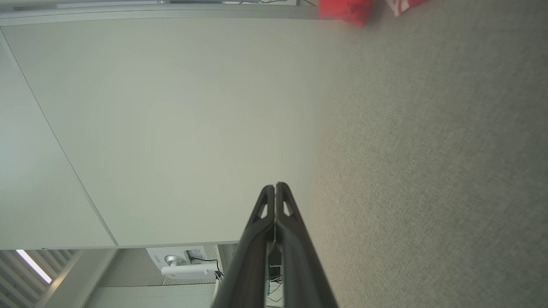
### What is the direct line distance between pixel (301, 44) and pixel (412, 246)?
(1) 25.9 in
(2) 46.4 in
(1)

### For this image, is the camera closer to pixel (410, 19) or not, when compared with pixel (102, 243)?
(1) Yes
(2) No
(1)

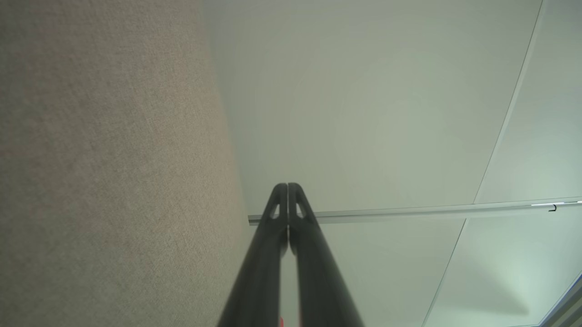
### What is the direct line distance between pixel (479, 77) and pixel (135, 137)?
(1) 22.4 in
(2) 35.3 in
(2)

### For this image, is the camera closer to pixel (135, 137) or not, when compared with pixel (427, 156)?
(1) Yes
(2) No
(1)

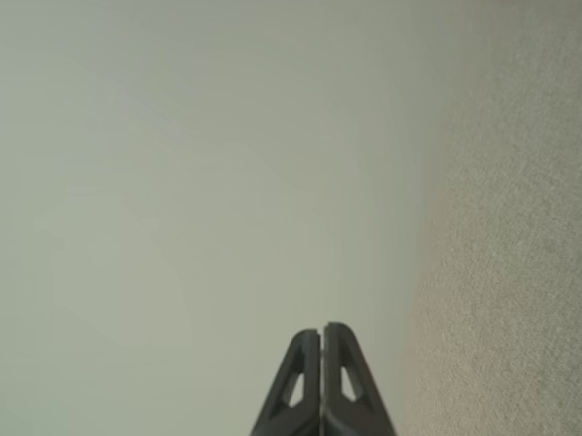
### What is the direct line distance between pixel (162, 261) and pixel (469, 116)?
(1) 13.2 in
(2) 24.1 in
(2)

### For this image, is the camera closer to pixel (253, 65) or not, when compared with pixel (133, 375)?
(1) Yes
(2) No
(1)

